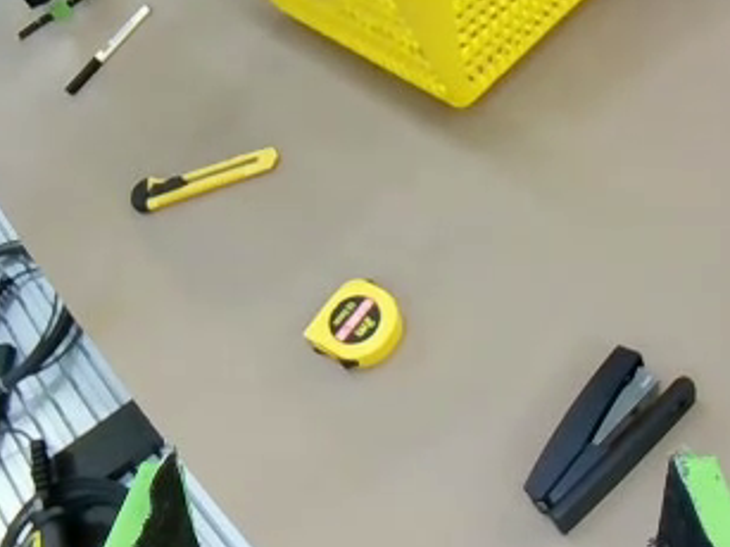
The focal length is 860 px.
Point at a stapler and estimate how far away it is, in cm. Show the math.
Location: (619, 415)
Endpoints: (573, 405), (634, 462)
Span in the image = sqrt((634 - 573)**2 + (462 - 405)**2) = 83 px
Actual span ~ 5.1 cm
Distance = focal length * actual span / span in the image = 860 * 5.1 / 83 = 52.8 cm
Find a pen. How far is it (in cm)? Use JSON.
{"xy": [96, 63], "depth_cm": 91.2}
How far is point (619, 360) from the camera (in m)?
0.52
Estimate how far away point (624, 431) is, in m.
0.50
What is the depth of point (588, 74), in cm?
70.3
